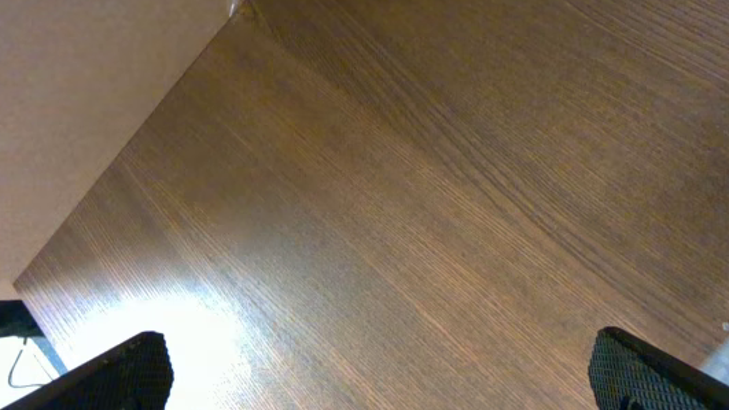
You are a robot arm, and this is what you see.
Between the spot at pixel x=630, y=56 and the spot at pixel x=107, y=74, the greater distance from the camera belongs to the spot at pixel x=107, y=74.
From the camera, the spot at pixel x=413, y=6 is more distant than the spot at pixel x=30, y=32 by 0.063 meters.
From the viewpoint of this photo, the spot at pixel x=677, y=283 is 0.301 meters away.
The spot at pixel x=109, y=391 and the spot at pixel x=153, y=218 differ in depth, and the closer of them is the spot at pixel x=109, y=391.
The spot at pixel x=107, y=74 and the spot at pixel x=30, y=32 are 0.073 meters apart.
